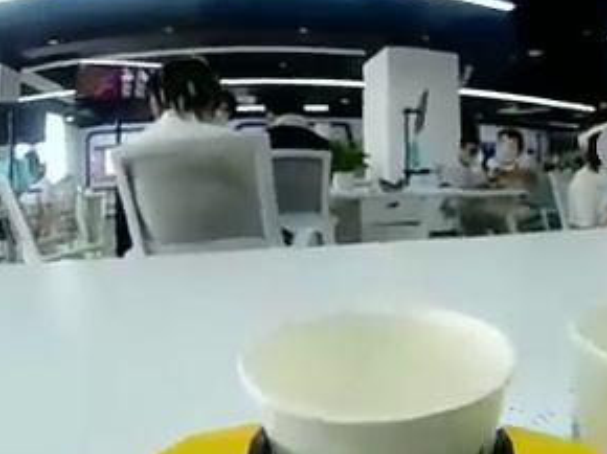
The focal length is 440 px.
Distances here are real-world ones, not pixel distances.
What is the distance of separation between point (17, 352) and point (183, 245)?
3.117 feet

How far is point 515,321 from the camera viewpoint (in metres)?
0.36

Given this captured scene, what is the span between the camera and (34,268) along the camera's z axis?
2.166 ft

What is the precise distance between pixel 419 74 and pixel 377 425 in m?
5.39

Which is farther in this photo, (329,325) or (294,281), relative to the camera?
(294,281)

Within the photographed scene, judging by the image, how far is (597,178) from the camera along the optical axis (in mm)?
1350

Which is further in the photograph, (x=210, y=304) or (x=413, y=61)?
(x=413, y=61)

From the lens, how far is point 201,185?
47.83 inches

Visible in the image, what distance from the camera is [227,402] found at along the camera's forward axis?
0.25m

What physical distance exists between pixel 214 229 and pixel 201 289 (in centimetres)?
75.2

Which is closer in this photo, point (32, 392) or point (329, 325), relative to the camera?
point (329, 325)

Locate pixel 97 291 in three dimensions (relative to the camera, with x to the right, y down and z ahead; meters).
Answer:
(-0.267, 0.080, 0.520)

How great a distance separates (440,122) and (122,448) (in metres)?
5.30

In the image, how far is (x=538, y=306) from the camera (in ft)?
1.27

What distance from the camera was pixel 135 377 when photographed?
0.29 m

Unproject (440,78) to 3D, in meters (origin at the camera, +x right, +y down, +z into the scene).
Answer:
(1.610, -1.820, 4.982)

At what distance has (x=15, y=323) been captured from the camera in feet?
1.28

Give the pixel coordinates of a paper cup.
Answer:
(377, 448)
